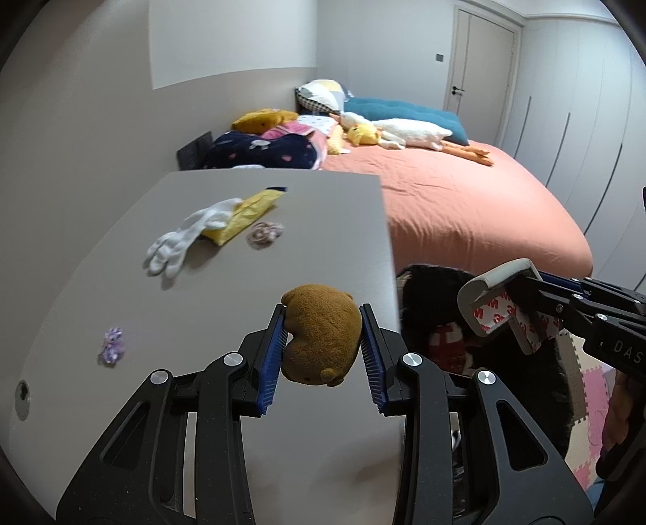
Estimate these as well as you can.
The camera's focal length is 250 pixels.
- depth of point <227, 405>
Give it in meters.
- The camera sees point <227, 405> at a depth of 0.057 m.
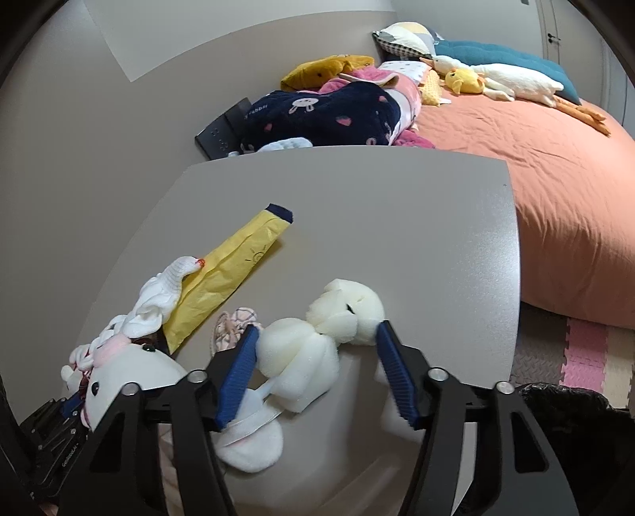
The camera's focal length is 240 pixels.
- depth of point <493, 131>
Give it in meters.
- The camera sees point <493, 131> at a depth of 0.597 m.
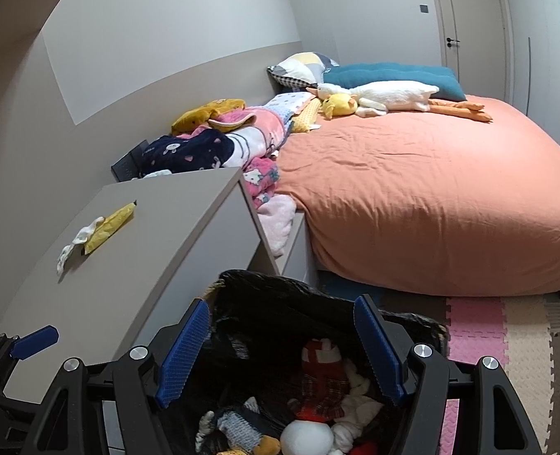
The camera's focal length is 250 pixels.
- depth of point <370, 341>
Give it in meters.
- The camera sees point <370, 341> at a depth of 0.091 m.
